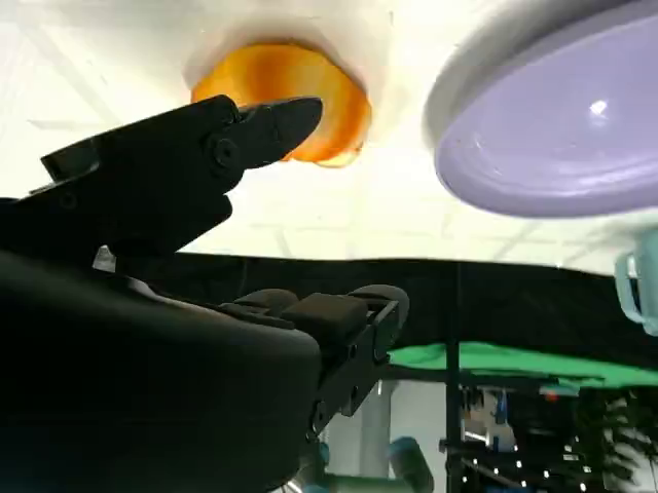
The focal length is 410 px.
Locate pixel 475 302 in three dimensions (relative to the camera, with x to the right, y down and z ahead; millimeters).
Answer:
(295, 106, 812)

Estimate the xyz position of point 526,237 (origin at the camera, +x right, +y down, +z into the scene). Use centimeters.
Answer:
(21.3, -1.4, 43.2)

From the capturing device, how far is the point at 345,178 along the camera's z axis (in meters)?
0.336

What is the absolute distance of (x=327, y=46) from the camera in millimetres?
205

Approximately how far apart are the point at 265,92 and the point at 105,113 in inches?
5.42

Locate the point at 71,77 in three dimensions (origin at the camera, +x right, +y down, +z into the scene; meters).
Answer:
(-0.153, -0.103, 0.237)

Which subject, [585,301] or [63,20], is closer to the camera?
[63,20]

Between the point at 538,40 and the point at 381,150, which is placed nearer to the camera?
the point at 538,40

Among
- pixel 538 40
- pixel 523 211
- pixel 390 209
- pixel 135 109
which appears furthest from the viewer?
pixel 390 209

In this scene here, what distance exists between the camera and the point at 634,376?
87.2cm

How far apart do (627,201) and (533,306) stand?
57.6cm

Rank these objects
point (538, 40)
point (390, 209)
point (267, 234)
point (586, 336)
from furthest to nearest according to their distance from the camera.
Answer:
point (586, 336), point (267, 234), point (390, 209), point (538, 40)

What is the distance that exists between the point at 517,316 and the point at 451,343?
148 millimetres

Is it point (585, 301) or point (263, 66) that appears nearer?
point (263, 66)

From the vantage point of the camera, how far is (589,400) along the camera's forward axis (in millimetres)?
3535

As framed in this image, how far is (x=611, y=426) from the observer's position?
3444mm

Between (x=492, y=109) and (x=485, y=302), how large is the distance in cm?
64.7

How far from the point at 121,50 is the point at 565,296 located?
870 mm

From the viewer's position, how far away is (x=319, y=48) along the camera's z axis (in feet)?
0.676

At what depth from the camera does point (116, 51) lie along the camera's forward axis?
21.6cm

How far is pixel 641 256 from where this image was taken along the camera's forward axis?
385mm

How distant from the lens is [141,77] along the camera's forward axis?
233 millimetres

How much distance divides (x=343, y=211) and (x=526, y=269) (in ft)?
1.933
